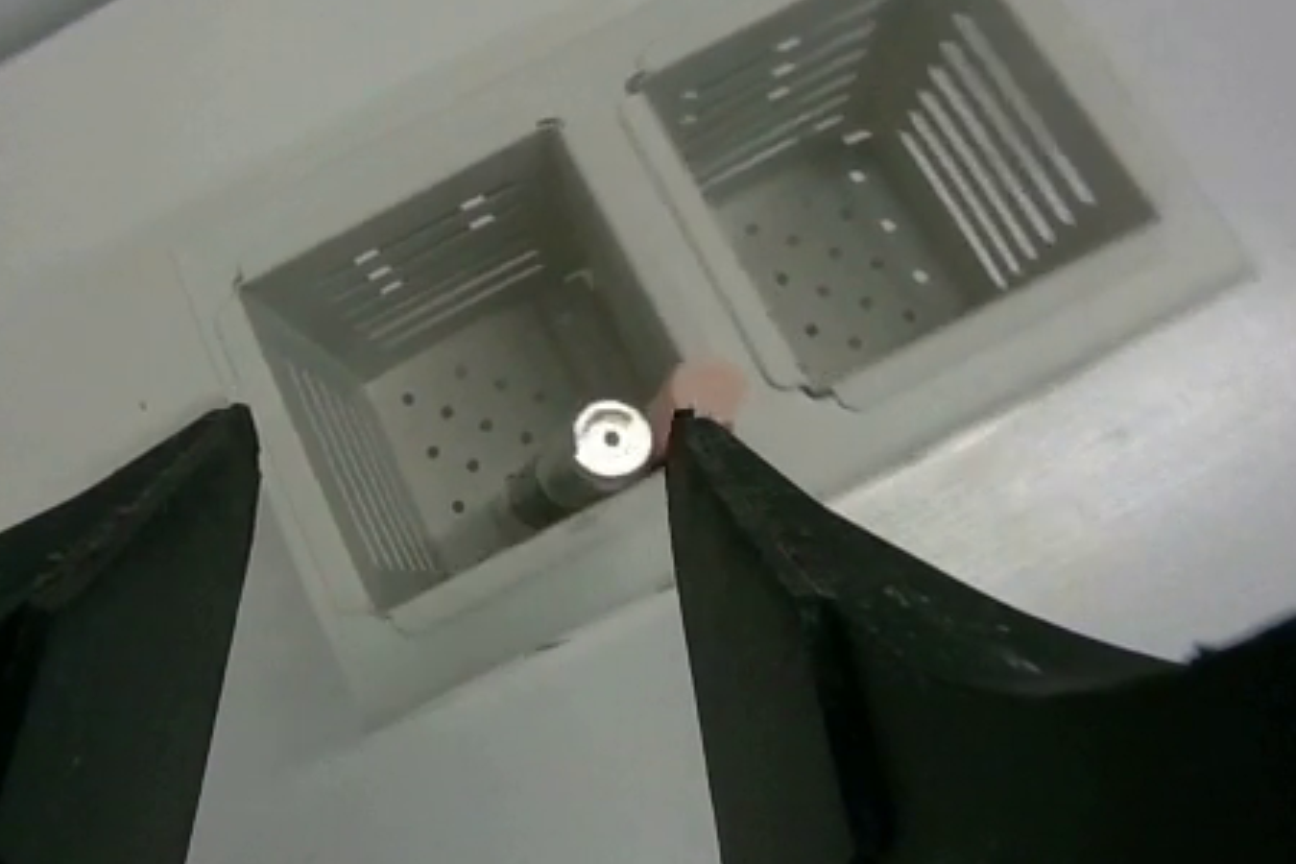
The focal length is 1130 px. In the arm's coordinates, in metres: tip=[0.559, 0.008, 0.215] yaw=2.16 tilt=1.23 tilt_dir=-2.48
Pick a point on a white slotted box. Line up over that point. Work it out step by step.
White slotted box: pixel (444, 597)
Going straight down, the gripper lands at: (542, 515)
Error right in the picture ≈ -0.019 m
Error up in the picture ≈ -0.015 m
Picture right, in the arm's axes = (cos(yaw), sin(yaw)) = (cos(2.16), sin(2.16)) = (-0.556, 0.831)
Picture up, in the arm's axes = (-sin(yaw), cos(yaw)) = (-0.831, -0.556)
Move = error right × picture right + error up × picture up = -0.019 × (-0.556, 0.831) + (-0.015) × (-0.831, -0.556) = (0.023, -0.007) m
Goal = tip + move = (0.559, 0.008) + (0.023, -0.007) = (0.582, 0.001) m
Length of the move = √(0.023² + (-0.007)²) = 0.024 m
Lined up before moving (within 0.02 m)? 0.024 ≥ 0.02, so no
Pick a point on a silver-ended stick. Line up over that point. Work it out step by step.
Silver-ended stick: pixel (609, 444)
Going straight down, the gripper lands at: (542, 515)
Error right in the picture ≈ 0.014 m
Error up in the picture ≈ 0.011 m
Picture right, in the arm's axes = (cos(yaw), sin(yaw)) = (cos(2.16), sin(2.16)) = (-0.556, 0.831)
Picture up, in the arm's axes = (-sin(yaw), cos(yaw)) = (-0.831, -0.556)
Move = error right × picture right + error up × picture up = 0.014 × (-0.556, 0.831) + 0.011 × (-0.831, -0.556) = (-0.017, 0.006) m
Goal = tip + move = (0.559, 0.008) + (-0.017, 0.006) = (0.542, 0.014) m
Length of the move = √((-0.017)² + 0.006²) = 0.018 m
Lined up before moving (within 0.02 m)? 0.018 < 0.02, so yes
